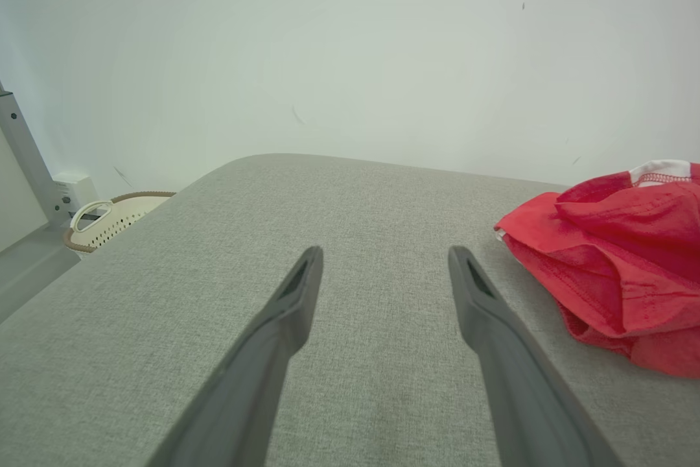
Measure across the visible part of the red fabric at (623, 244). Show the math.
Real span ~ 13.2 cm
Endpoints: (606, 176), (657, 370)
Span in the image = sqrt((657 - 606)**2 + (370 - 176)**2) = 201 px
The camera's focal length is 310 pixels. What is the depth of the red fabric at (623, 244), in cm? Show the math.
Depth = focal length * real span / span in the image = 310 * 13.2 / 201 = 20.4 cm
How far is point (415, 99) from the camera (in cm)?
56.3
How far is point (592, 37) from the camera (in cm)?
48.5
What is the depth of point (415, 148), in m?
0.607
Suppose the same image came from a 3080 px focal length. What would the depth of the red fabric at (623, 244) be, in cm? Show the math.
Depth = focal length * real span / span in the image = 3080 * 13.2 / 201 = 202.3 cm
